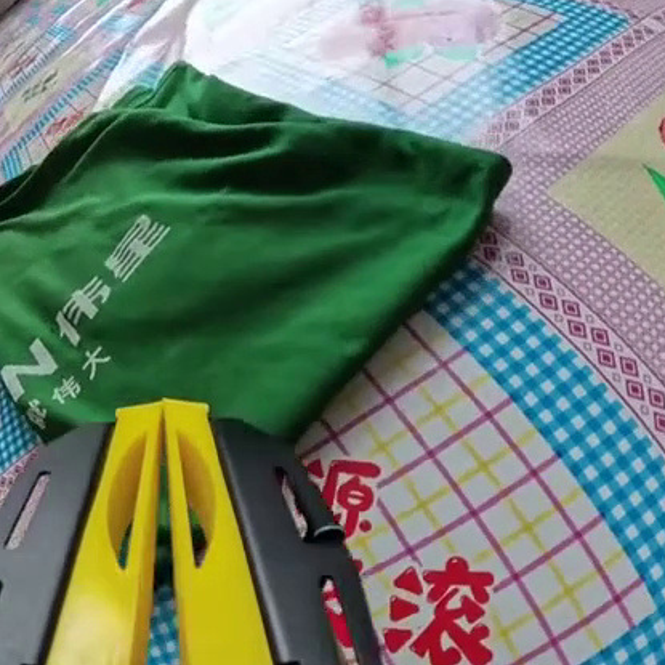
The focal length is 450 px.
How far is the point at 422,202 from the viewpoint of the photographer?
0.791 ft

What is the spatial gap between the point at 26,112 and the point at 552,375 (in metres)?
0.772

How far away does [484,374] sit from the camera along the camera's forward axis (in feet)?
0.671

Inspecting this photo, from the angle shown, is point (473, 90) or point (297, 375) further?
point (473, 90)

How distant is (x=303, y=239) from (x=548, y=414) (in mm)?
148

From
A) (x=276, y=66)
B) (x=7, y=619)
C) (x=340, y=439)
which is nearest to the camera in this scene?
(x=7, y=619)

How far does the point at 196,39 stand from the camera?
460mm

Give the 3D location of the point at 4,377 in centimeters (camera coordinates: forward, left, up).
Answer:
(24.9, 22.0, -2.3)

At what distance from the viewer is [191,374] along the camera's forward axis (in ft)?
0.748

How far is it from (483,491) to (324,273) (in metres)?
0.129

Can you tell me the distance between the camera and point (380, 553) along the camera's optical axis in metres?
0.177

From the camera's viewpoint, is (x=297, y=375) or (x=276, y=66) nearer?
(x=297, y=375)

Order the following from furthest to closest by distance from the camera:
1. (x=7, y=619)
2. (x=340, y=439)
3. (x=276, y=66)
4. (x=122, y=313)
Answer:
1. (x=276, y=66)
2. (x=122, y=313)
3. (x=340, y=439)
4. (x=7, y=619)

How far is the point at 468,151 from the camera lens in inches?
9.11

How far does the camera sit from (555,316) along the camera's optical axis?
0.208 metres

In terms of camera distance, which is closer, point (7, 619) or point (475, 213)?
point (7, 619)

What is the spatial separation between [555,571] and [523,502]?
0.099ft

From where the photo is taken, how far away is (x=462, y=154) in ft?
0.764

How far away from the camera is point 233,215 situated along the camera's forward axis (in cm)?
26.2

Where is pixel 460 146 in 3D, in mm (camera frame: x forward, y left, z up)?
(235, -71, 97)

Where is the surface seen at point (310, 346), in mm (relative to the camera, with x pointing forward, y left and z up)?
(219, 11, -6)

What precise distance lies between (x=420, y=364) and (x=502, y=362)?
1.48 inches

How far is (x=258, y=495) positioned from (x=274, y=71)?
38.4cm
